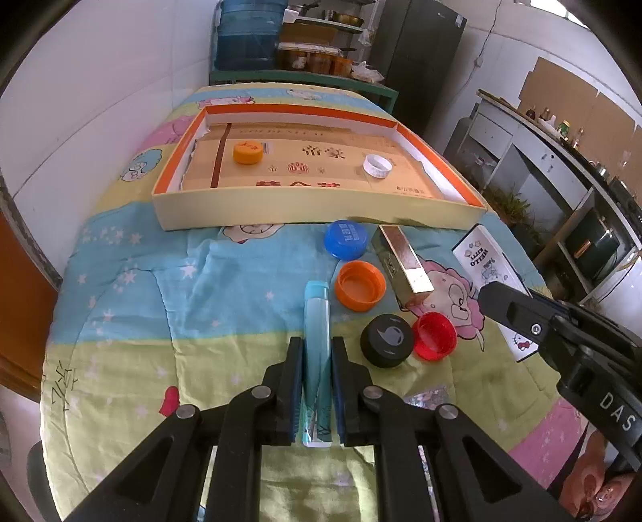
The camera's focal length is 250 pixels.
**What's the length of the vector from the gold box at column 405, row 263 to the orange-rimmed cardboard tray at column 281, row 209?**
9.2 cm

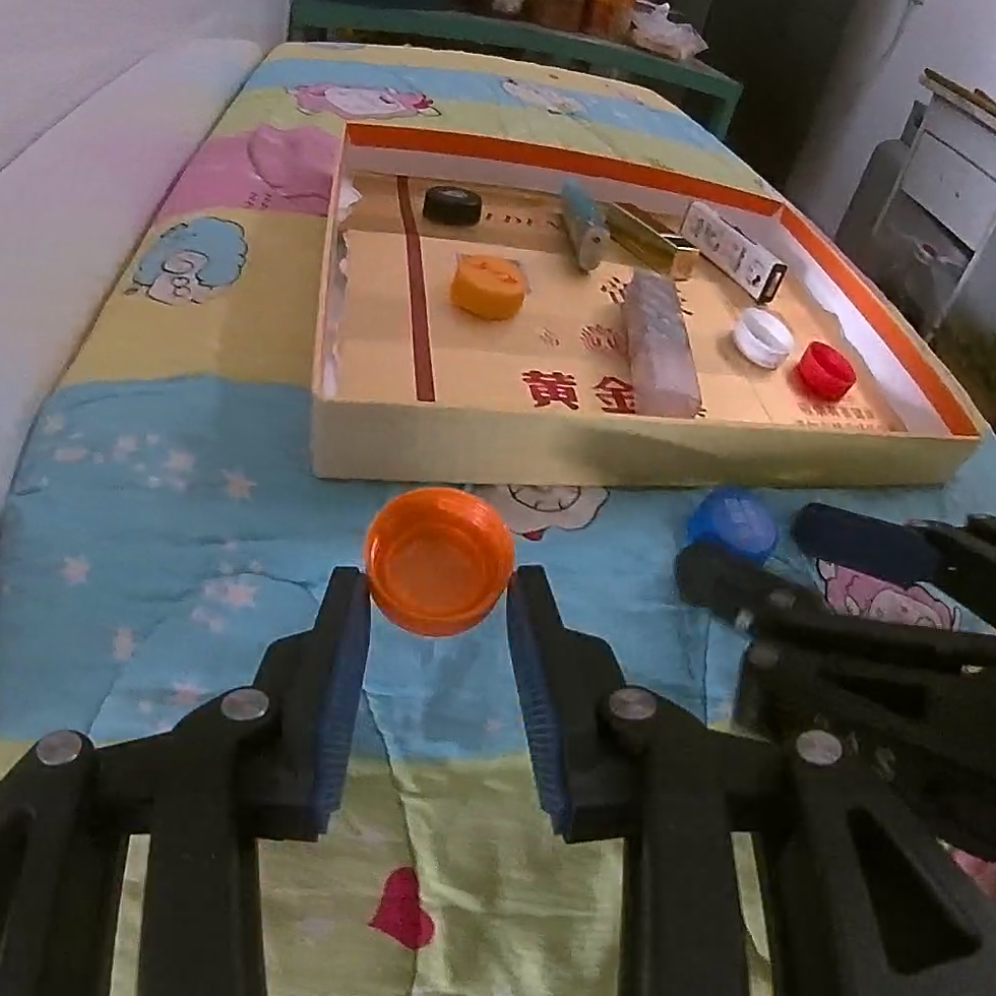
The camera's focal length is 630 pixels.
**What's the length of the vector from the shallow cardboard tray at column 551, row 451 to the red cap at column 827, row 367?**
18.4 cm

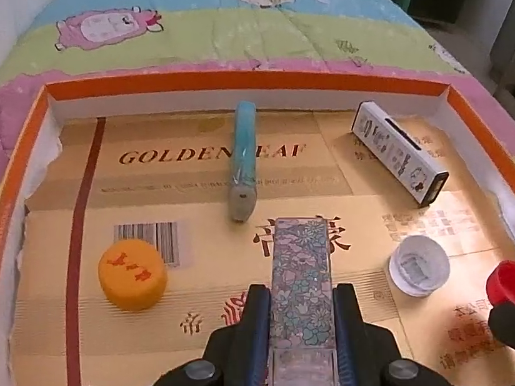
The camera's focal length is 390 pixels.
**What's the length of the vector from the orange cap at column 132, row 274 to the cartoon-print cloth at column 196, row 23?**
29.6 cm

